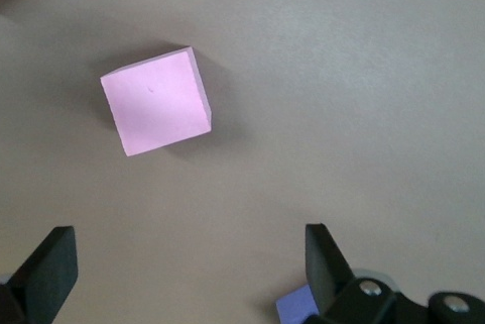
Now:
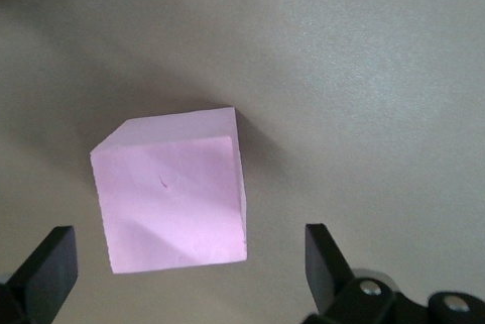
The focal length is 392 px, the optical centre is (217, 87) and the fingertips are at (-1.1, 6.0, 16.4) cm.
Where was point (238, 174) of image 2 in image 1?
[196, 76]
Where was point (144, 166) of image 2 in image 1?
[136, 80]
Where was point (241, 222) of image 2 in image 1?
[203, 106]
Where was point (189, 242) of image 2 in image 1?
[172, 125]
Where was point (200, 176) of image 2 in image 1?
[172, 80]
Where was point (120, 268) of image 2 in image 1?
[130, 150]
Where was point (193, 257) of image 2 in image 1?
[176, 135]
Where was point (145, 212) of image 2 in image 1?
[141, 110]
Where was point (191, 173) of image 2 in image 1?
[166, 80]
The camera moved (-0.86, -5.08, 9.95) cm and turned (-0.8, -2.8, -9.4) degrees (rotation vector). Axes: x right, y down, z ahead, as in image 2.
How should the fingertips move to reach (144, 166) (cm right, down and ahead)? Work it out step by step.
In image 1: (136, 80)
Lens distortion: small
Corrected for the turn = (136, 80) rotated by (0.8, 2.8, 9.4) degrees = (158, 63)
Shift in y = 63 − 166 = -103 px
Pixels from centre = 63 − 87 = -24 px
Depth = (focal length × move down − pixels from centre × move ahead) ÷ shift = (392 × (-5.08) − (-24) × 9.95) ÷ (-103) = (-1991.36 − (-238.8)) ÷ (-103) = -1752.56 ÷ (-103) = 17.0 cm
Right of the camera = (x − centre x) × depth ÷ focal length = (144 − 217) × 17.0 ÷ 392 = -3.2 cm
Down from the camera = (y − centre y) × depth ÷ focal length = (166 − 87) × 17.0 ÷ 392 = 3.4 cm
From the fingertips = (right, down, depth) − fingertips = (-3.2, 3.4, 17.0) − (-1.1, 6.0, 16.4) = (-2.1, -2.6, 0.6) cm
Between the fingers? no
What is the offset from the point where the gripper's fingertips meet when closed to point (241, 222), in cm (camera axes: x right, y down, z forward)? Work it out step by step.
In image 1: (203, 106)
Lens distortion: small
Corrected for the turn = (203, 106) rotated by (0.8, 2.8, 9.4) degrees = (220, 100)
Shift in y = 100 − 222 = -122 px
Pixels from centre = 100 − 87 = 13 px
Depth = (focal length × move down − pixels from centre × move ahead) ÷ shift = (392 × (-5.08) − 13 × 9.95) ÷ (-122) = (-1991.36 − 129.35) ÷ (-122) = -2120.71 ÷ (-122) = 17.4 cm
Right of the camera = (x − centre x) × depth ÷ focal length = (241 − 217) × 17.4 ÷ 392 = 1.1 cm
Down from the camera = (y − centre y) × depth ÷ focal length = (222 − 87) × 17.4 ÷ 392 = 6.0 cm
From the fingertips = (right, down, depth) − fingertips = (1.1, 6.0, 17.4) − (-1.1, 6.0, 16.4) = (2.2, 0.0, 1.0) cm
Between the fingers? maybe
